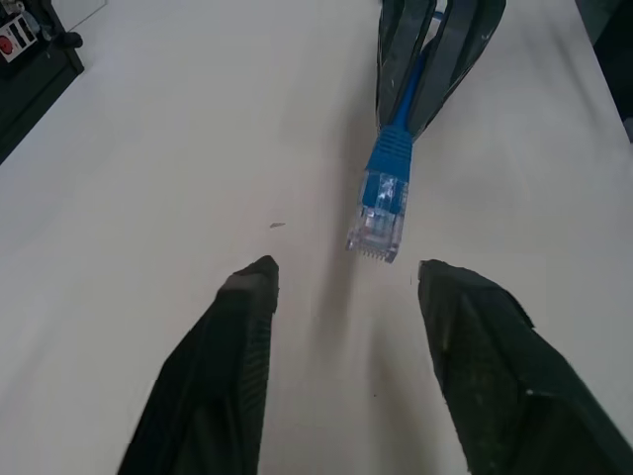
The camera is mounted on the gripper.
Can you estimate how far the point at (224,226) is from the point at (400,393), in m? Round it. around 0.10m
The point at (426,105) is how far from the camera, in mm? around 114mm
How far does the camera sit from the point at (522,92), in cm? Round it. around 23cm
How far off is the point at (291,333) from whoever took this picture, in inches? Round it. around 6in
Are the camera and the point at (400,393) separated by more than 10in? no
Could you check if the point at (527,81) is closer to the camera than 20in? yes
